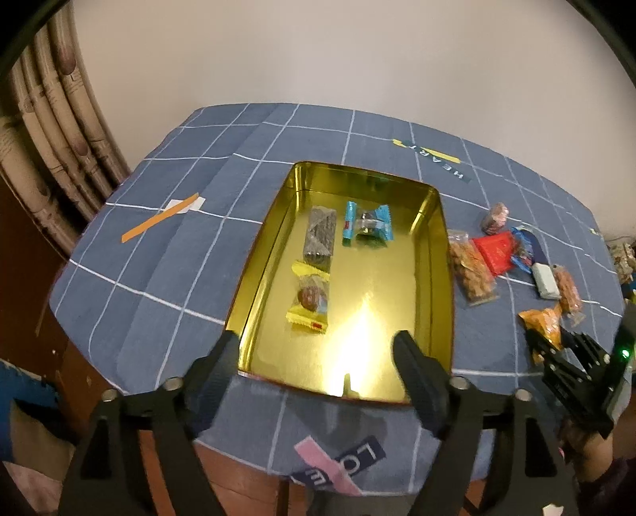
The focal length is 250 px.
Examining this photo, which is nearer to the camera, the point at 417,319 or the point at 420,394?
the point at 420,394

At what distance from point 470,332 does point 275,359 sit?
0.20 m

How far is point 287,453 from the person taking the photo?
16.2 cm

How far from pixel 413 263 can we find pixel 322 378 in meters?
0.16

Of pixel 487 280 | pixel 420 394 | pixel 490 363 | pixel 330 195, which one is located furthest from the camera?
pixel 330 195

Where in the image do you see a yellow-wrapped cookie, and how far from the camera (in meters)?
(311, 297), 0.207 meters

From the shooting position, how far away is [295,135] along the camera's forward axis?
38.8 centimetres

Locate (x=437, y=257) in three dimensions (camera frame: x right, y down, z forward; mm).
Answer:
(126, -13, 235)

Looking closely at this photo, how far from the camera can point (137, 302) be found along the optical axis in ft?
0.75

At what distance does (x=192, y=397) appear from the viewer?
2.44 inches

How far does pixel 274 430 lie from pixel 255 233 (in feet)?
0.68

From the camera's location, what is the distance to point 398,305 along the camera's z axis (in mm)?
233

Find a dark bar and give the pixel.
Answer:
(320, 236)

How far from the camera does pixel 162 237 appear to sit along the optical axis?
10.77 inches

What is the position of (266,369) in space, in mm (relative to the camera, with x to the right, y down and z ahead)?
(-44, 87, 198)

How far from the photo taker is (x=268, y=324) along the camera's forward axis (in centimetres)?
21.9

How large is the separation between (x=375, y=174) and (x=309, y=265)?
135mm

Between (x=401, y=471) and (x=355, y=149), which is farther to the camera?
(x=355, y=149)

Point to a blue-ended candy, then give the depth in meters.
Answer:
[368,225], 0.254 meters

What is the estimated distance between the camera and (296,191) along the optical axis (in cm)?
29.8
